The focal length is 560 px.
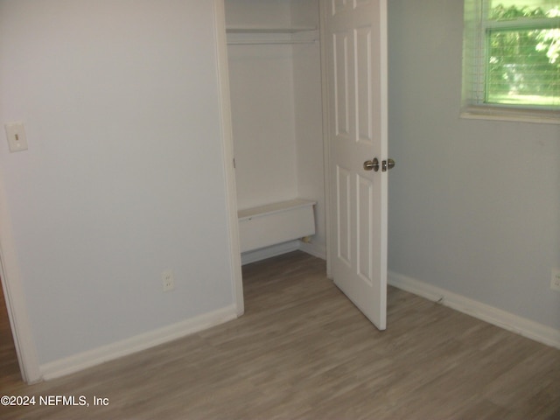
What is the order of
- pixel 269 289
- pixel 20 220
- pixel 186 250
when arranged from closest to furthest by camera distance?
pixel 20 220 < pixel 186 250 < pixel 269 289

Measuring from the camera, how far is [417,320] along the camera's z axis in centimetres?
315

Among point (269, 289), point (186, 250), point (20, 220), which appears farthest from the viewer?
point (269, 289)

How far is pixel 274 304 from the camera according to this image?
3.47 m

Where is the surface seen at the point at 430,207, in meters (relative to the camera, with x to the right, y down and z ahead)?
(0.90, -0.01, 3.32)

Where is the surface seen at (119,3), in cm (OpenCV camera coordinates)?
(-78, -101, 271)

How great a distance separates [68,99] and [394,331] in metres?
2.06

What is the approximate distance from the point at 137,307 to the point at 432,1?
2.31 meters

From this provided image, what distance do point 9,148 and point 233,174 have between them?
117 centimetres

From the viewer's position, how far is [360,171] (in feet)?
10.2

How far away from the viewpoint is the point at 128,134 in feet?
9.29

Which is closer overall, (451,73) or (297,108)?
(451,73)

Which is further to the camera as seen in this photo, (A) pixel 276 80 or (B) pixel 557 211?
(A) pixel 276 80

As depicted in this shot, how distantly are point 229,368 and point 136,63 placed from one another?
63.0 inches

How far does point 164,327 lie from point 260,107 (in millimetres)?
1761

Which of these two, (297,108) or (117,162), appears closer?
(117,162)

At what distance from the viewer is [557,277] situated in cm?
275

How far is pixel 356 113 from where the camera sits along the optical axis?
3072 mm

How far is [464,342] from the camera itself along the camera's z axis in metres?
2.89

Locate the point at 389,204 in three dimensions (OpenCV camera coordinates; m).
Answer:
(0.71, -0.04, 3.58)

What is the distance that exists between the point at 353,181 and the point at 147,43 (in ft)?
4.43

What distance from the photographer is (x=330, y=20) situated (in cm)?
333

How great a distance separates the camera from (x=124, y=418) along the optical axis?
2432 mm
